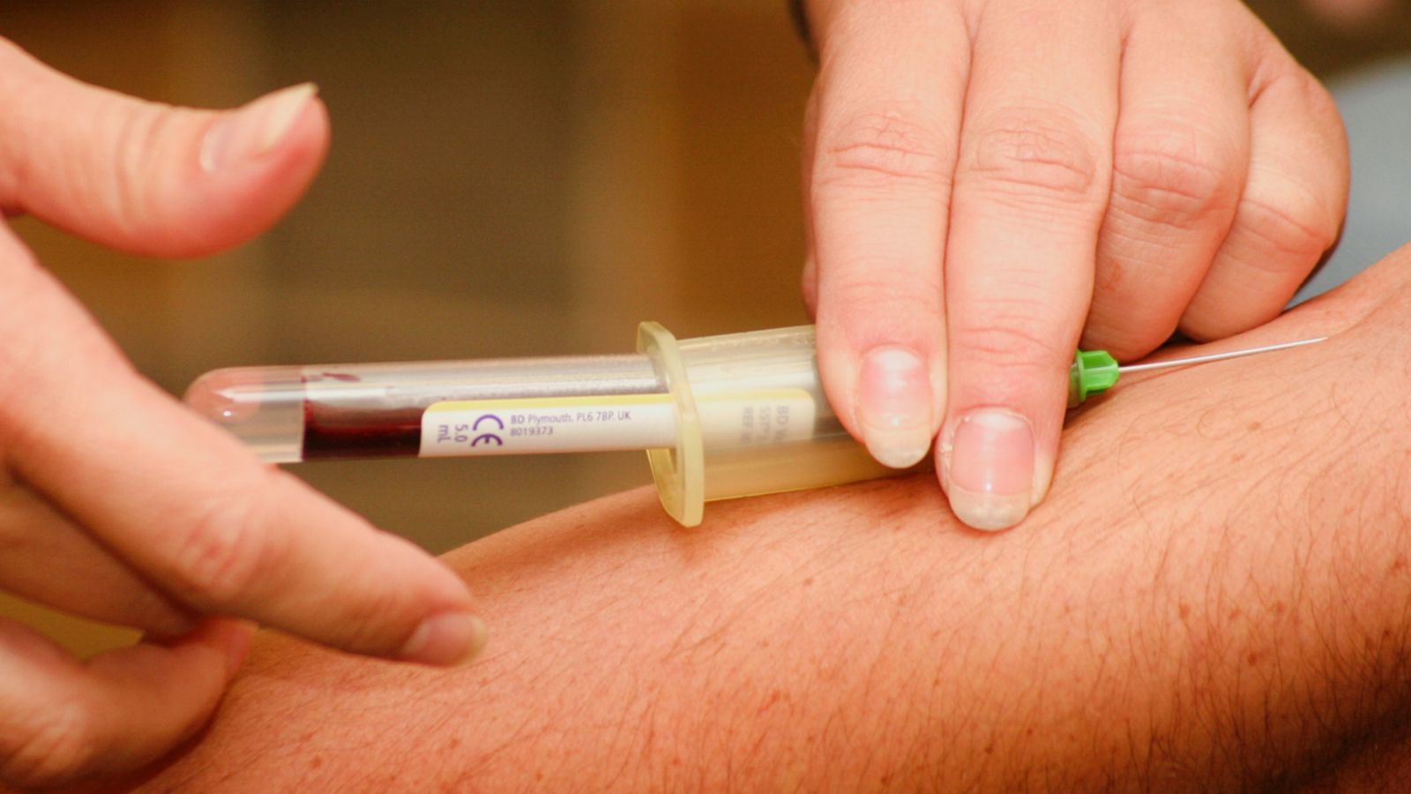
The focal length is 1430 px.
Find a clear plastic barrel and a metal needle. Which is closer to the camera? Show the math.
Clear plastic barrel: pixel (390, 397), depth ≈ 17.8 cm
Metal needle: pixel (1218, 356), depth ≈ 21.1 cm
Depths: 17.8 < 21.1
Answer: clear plastic barrel
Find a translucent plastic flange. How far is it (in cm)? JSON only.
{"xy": [689, 441], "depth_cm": 18.1}
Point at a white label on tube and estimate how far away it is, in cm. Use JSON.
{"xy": [610, 423], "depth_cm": 18.1}
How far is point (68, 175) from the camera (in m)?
0.159
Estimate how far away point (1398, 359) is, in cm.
18.6
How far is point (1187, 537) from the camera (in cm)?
17.8
